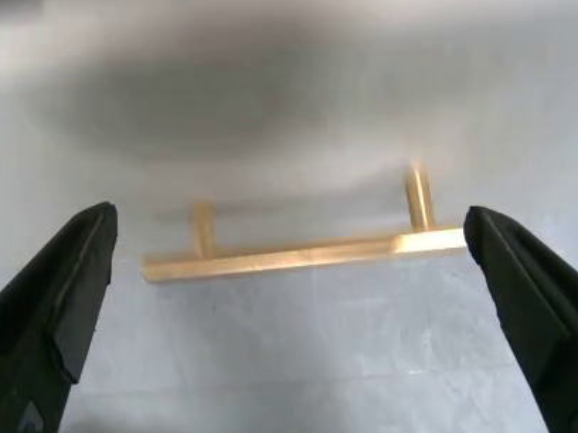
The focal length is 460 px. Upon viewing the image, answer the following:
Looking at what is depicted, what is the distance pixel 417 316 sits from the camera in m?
0.63

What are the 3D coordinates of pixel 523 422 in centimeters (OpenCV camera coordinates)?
(29.9, 26.5, 60.2)

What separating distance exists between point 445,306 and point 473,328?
4.6 centimetres

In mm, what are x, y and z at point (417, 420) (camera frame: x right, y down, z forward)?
(167, 269, 608)

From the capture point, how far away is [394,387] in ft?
2.03

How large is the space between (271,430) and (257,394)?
5.1 centimetres

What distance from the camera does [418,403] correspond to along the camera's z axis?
0.61 meters

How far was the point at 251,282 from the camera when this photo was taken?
0.65m

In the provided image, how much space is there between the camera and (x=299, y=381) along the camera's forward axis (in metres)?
0.63

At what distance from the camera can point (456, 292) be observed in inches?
24.93

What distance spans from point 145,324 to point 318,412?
10.61 inches

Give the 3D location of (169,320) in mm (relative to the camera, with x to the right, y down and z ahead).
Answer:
(-172, 149, 647)

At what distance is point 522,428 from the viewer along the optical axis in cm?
60.1

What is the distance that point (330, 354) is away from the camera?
62.9cm

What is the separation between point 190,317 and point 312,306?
0.566ft

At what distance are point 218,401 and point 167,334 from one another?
11.6 cm

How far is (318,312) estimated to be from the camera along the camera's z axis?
638 mm
